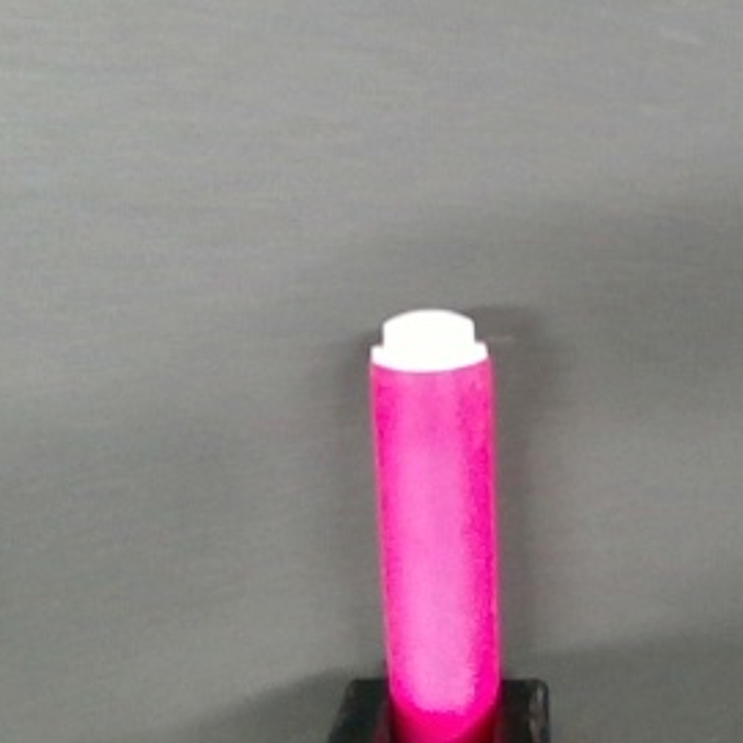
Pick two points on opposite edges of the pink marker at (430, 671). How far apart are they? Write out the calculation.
Physical span ≈ 1.5 cm
Edges: (388, 673), (498, 670)
Apparent span = √((498 - 388)² + (673 - 670)²) = 110 px
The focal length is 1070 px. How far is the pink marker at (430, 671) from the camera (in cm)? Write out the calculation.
Depth = focal length × physical span / apparent span = 1070 × 1.5 / 110 = 14.6 cm
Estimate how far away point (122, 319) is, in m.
0.152
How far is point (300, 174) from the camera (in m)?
0.148
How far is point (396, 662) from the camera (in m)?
0.148
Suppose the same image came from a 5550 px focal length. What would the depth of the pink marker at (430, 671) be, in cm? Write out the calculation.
Depth = focal length × physical span / apparent span = 5550 × 1.5 / 110 = 75.7 cm
